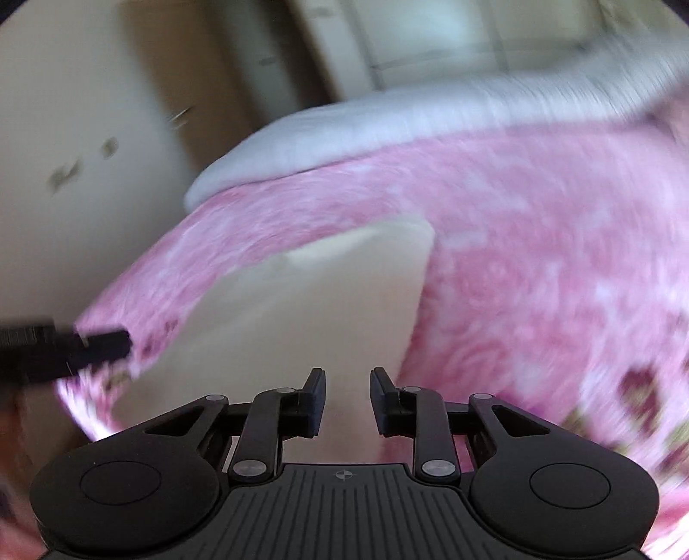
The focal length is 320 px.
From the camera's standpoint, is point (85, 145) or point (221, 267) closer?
point (221, 267)

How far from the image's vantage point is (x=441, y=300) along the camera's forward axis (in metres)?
0.297

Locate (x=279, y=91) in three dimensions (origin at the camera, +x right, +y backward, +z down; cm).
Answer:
(-59.5, -264.3, -207.1)

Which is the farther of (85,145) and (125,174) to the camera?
(125,174)

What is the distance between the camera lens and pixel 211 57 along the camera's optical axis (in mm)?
1644

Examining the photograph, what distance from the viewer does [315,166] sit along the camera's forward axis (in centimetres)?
89.8

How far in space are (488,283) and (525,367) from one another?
0.110m

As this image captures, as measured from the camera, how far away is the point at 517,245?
33.1 cm

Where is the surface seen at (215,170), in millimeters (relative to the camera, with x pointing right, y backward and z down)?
(-467, -1067, -488)

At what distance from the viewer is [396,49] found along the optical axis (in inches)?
64.04

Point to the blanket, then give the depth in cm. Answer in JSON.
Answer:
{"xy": [538, 259], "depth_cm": 29.8}

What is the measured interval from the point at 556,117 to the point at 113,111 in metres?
2.021

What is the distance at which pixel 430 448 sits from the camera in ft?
0.214

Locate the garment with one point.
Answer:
[310,310]

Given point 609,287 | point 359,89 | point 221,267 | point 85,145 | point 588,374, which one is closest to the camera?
point 588,374

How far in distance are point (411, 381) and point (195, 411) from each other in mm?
186

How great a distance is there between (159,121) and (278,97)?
5.233 feet

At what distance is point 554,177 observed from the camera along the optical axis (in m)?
0.450

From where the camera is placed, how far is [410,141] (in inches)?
29.64
